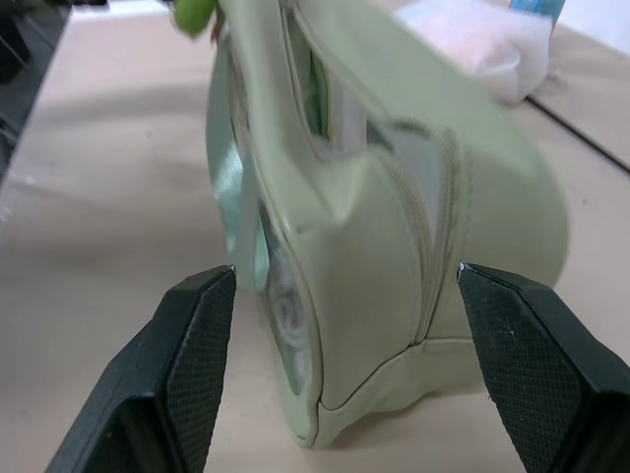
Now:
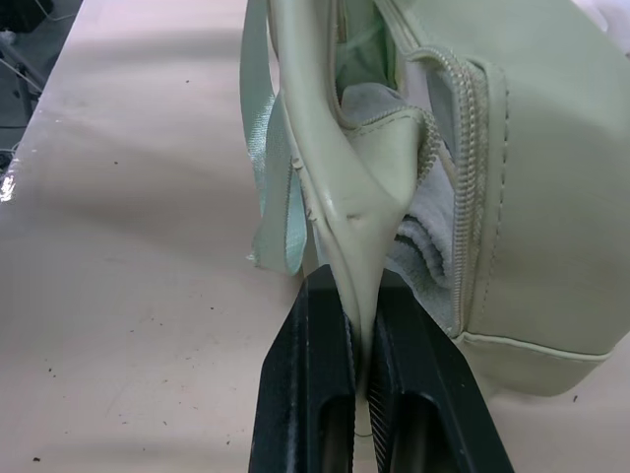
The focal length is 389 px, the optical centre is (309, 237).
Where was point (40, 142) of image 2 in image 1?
[14, 203]
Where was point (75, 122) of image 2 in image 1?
[46, 181]
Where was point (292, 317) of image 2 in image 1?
on the gripper
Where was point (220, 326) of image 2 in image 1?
hidden
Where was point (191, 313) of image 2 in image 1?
hidden
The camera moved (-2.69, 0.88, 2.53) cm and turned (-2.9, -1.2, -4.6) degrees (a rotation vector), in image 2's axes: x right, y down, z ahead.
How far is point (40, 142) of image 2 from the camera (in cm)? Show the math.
Match in image 1: (14, 203)
Lens distortion: small
With the camera's turn undone = (14, 203) rotated by (2.9, 1.2, 4.6) degrees = (29, 161)
Disparity in y = 161 - 142 = 19 px
Pixels from centre = 161 - 237 = -76 px
Depth = (focal length * move down - pixels from centre * move ahead) / disparity = (389 * 0.88 - (-76) * 2.53) / 19 = (342.32 - (-192.28)) / 19 = 534.6 / 19 = 28.1 cm
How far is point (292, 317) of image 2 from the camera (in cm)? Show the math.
Match in image 1: it moves with the camera, so can't triangulate
Depth ~ 6.8 cm
